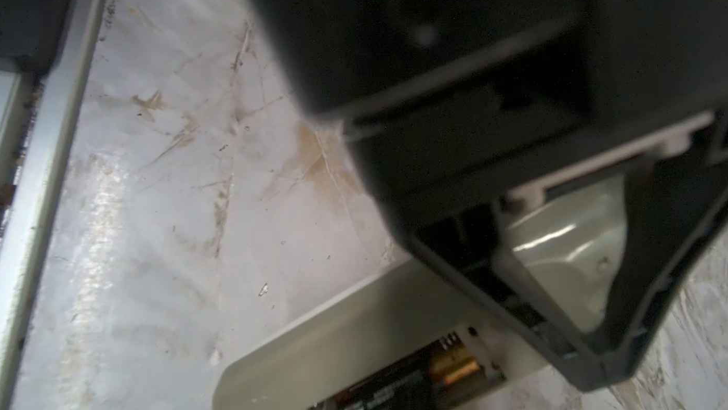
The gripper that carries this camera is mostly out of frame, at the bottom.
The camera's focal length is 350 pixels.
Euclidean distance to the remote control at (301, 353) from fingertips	0.031 m.
